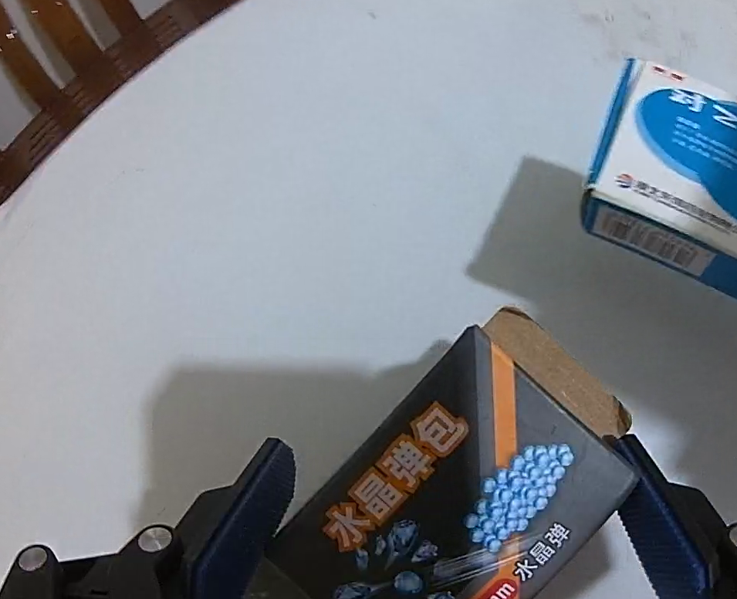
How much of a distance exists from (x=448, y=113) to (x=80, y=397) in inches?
9.04

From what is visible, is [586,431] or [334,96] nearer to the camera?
[586,431]

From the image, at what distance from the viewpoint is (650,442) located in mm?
132

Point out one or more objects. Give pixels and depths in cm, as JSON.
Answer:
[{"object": "dark box", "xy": [445, 538], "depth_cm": 8.6}]

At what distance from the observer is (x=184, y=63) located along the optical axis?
11.72 inches

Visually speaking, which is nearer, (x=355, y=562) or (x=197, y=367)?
(x=355, y=562)

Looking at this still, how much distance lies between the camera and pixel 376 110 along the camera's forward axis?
8.69 inches

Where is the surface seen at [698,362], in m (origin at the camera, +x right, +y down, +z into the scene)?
(0.115, 0.022, 0.136)

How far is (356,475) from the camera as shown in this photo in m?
0.093

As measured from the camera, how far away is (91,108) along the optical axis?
788 millimetres

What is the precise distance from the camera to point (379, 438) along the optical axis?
0.308 ft

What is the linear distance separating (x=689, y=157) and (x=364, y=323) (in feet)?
0.409

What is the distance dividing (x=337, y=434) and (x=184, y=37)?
89.5cm

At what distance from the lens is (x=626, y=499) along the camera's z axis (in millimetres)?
89

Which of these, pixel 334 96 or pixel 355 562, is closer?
pixel 355 562

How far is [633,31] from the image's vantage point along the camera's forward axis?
0.663ft

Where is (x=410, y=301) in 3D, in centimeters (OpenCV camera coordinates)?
(1.6, 0.1, 17.6)

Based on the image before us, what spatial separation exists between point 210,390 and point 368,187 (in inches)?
4.30
